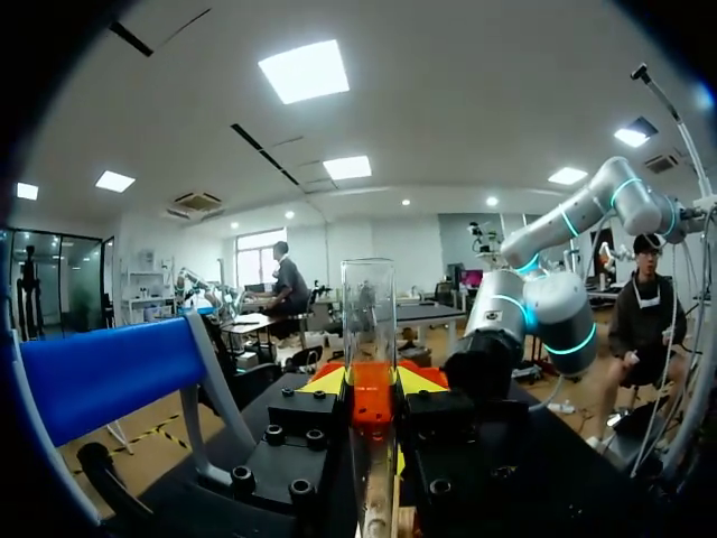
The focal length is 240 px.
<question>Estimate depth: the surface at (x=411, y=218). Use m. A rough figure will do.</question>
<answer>~5.1 metres.</answer>
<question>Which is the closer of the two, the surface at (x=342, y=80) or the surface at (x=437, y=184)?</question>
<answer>The surface at (x=342, y=80).</answer>
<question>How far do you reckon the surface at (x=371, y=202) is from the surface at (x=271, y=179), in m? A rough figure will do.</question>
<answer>~1.9 metres.</answer>
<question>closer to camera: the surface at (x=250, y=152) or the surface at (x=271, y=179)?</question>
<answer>The surface at (x=250, y=152).</answer>
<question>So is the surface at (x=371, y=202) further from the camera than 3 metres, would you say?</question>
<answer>Yep.</answer>
